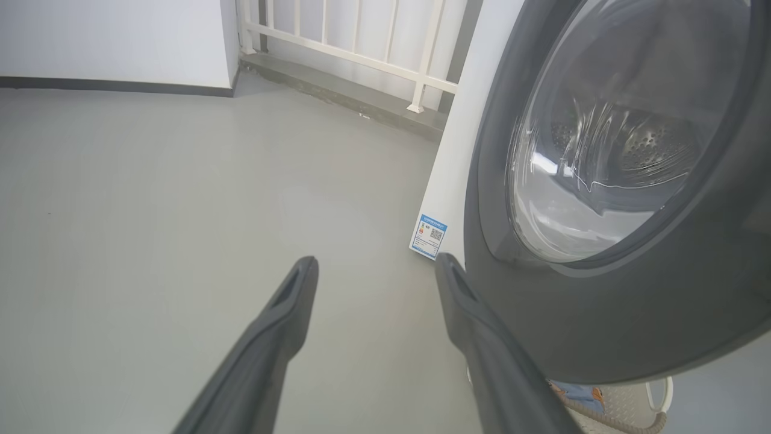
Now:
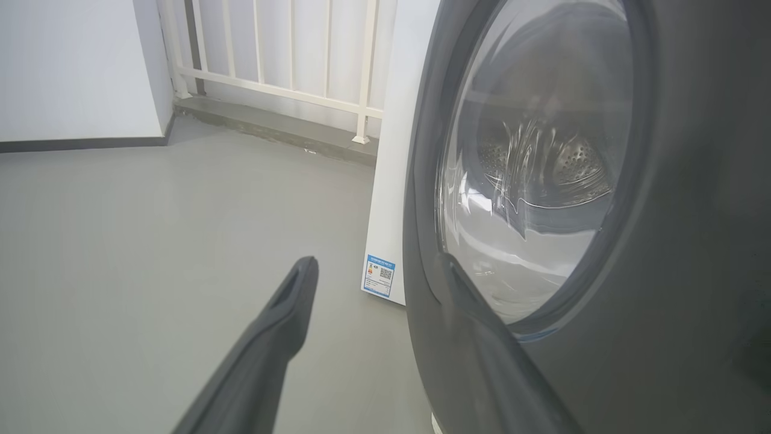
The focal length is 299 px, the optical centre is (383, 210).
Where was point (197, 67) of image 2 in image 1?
[264, 24]
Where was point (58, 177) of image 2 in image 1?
[139, 116]
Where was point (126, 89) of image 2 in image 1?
[201, 39]
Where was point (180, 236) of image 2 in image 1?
[247, 180]
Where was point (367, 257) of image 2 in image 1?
[421, 216]
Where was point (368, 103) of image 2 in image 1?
[428, 72]
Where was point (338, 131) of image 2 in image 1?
[393, 97]
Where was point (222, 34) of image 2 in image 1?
out of view
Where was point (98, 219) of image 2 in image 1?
[176, 157]
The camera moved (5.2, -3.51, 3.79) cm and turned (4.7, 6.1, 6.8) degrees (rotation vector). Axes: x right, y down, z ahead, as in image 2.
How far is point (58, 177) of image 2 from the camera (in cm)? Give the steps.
Match in image 1: (139, 116)
Lens distortion: too large to triangulate
Depth by eye ≈ 96.0 cm
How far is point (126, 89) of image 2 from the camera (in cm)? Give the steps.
Match in image 1: (201, 39)
Lens distortion: too large to triangulate
Depth by eye ≈ 114.4 cm
